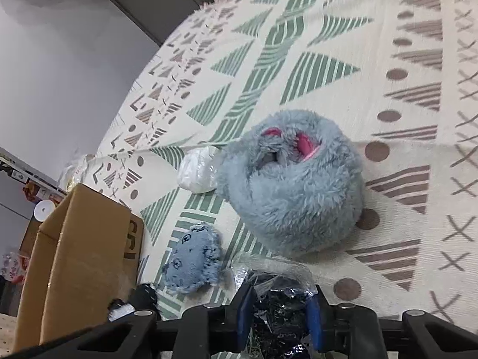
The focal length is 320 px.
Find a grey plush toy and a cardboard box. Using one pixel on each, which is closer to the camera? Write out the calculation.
Grey plush toy: at (292, 178), depth ≈ 16.9 cm
Cardboard box: at (87, 248), depth ≈ 27.6 cm
Comparison: 16.9 < 27.6
Closer to the camera: grey plush toy
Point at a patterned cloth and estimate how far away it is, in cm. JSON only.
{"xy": [427, 48], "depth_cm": 23.4}
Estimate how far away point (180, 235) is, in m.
0.298
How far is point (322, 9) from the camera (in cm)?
33.3
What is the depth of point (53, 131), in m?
1.165
